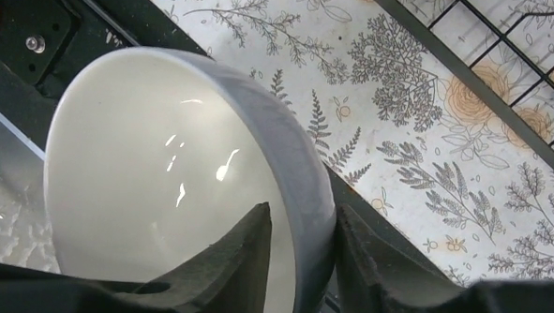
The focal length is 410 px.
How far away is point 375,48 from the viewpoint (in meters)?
0.280

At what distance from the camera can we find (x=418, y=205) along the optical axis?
292 millimetres

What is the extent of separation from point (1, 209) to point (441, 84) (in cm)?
39.0

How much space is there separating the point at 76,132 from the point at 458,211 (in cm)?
24.9

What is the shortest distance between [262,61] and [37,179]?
22.7 centimetres

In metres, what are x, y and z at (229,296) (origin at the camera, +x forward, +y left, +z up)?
(0.069, 0.008, -0.024)

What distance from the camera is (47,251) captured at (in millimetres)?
376

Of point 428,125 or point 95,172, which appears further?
point 428,125

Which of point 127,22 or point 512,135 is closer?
point 512,135

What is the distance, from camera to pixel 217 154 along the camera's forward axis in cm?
18.3

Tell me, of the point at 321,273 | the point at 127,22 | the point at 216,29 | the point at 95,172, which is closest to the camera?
the point at 321,273

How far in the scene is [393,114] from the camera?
28.5 centimetres

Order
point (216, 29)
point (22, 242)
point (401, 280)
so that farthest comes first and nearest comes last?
1. point (22, 242)
2. point (216, 29)
3. point (401, 280)

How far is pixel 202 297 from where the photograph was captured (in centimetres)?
6.8

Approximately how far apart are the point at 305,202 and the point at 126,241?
0.334 ft

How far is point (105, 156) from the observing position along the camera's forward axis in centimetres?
17.2

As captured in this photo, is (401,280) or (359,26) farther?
(359,26)

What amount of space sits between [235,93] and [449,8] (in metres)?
0.189

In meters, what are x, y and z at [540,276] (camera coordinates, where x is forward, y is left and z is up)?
(0.280, -0.192, -0.088)

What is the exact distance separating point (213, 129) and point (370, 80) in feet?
0.486

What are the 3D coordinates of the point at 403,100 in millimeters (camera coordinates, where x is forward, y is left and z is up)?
(282, -90, 39)

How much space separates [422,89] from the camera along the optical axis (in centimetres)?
27.8

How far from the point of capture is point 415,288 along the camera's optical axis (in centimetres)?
7.2
